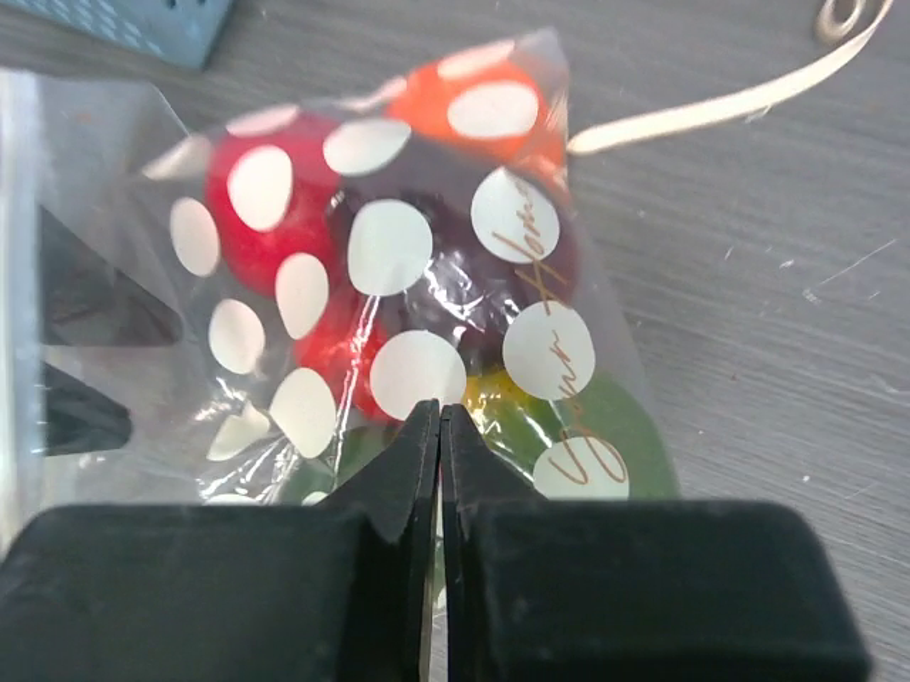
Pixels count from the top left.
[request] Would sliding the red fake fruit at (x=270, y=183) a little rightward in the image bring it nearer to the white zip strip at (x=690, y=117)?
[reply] yes
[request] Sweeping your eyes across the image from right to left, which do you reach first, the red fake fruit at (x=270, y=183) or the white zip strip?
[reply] the white zip strip
